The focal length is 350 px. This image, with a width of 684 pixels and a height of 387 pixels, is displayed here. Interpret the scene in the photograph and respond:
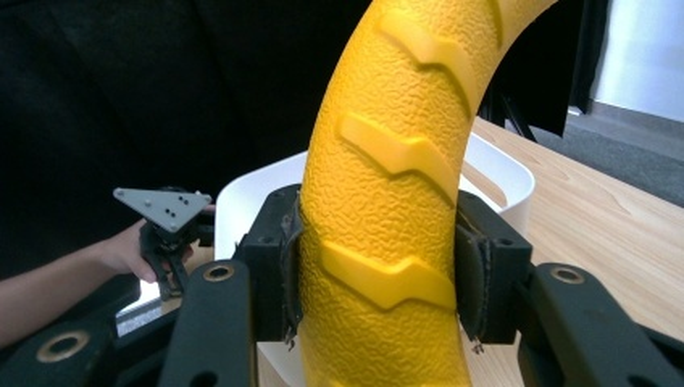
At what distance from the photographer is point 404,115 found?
7.5cm

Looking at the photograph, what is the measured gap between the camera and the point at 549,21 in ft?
3.853

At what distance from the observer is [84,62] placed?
1023 mm

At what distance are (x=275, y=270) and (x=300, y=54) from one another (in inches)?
51.30

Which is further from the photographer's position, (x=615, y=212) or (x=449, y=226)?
(x=615, y=212)

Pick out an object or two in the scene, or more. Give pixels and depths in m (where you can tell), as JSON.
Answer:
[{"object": "ring", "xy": [387, 242]}, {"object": "white tub", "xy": [504, 173], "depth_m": 0.307}]

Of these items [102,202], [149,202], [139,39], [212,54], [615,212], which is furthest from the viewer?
[102,202]

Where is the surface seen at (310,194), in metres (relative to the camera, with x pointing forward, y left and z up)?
(0.084, 0.007, 0.000)

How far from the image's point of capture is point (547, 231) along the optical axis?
1.343ft

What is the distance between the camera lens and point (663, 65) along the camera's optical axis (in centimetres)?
132.8

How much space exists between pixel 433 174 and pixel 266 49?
4.159 ft

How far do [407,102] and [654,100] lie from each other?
184.7cm

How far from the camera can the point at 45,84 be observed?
1.016m

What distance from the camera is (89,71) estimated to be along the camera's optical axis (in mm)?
1039

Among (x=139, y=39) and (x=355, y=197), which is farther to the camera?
(x=139, y=39)

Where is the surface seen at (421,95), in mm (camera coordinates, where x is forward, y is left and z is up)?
(75, -17, 21)

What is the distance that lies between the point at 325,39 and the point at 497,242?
133.2 cm

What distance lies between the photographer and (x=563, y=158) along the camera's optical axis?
0.507m
